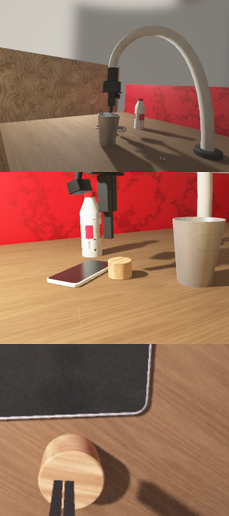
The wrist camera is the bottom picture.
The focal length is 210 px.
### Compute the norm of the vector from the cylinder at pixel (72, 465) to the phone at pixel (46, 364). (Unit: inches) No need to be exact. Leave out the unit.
3

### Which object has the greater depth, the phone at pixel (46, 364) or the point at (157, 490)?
point at (157, 490)

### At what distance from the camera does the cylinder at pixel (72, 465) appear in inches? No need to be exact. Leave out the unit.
5

